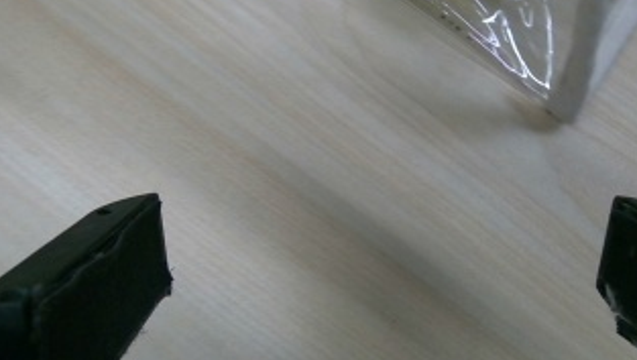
Guess how far the spot at (226, 322) is from the lens. Report lengths in centimeters.
15.3
what depth is the spot at (601, 224) at
Report lengths in centimeters.
14.6
Say the depth of the spot at (186, 220). Report lengths in centimeters.
15.6
In this picture, how far from the camera is the spot at (70, 159), in centimeters?
16.1
the camera and the spot at (560, 279) more than 30 cm apart?
No
Depth of the spot at (609, 180) from the viewer, in centimeters?
14.7
What distance is there between the spot at (226, 322) and the spot at (609, 180), in centimeters?
14.0
how far the spot at (186, 220) from the spot at (513, 267)
Report lengths in centimeters.
11.4
